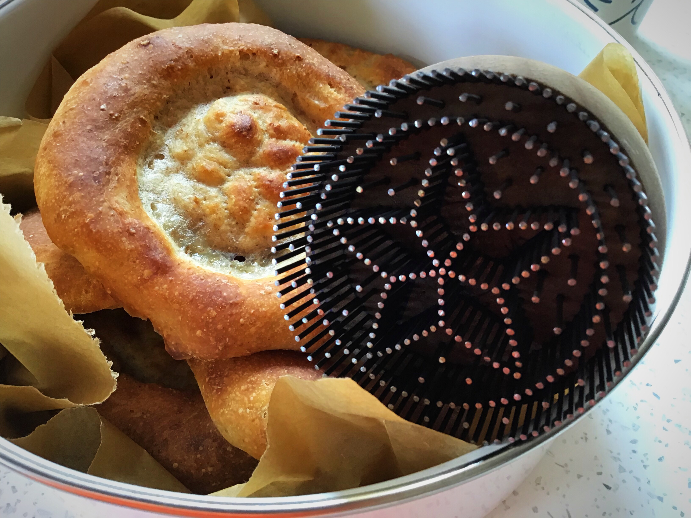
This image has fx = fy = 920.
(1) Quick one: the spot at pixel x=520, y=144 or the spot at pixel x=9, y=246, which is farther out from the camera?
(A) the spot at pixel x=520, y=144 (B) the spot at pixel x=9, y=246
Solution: B
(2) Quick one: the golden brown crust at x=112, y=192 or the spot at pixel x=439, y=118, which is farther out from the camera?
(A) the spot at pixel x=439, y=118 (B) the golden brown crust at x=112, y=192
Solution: B
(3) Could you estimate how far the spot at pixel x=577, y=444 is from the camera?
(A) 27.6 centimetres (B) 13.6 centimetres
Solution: A
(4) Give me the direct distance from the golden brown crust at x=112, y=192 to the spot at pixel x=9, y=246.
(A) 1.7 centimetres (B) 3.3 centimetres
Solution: B
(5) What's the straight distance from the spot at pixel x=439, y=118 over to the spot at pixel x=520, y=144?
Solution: 2.0 centimetres.
